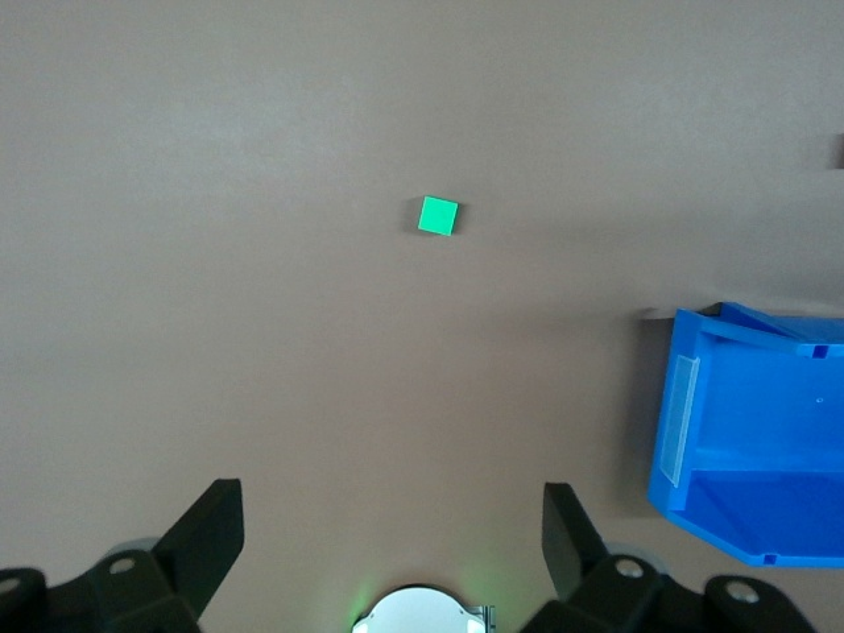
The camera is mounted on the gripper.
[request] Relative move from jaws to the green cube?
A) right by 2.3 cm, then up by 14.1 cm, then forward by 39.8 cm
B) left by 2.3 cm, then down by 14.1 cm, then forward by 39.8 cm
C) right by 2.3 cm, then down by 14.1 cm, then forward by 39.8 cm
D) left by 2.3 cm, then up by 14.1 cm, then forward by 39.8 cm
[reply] A
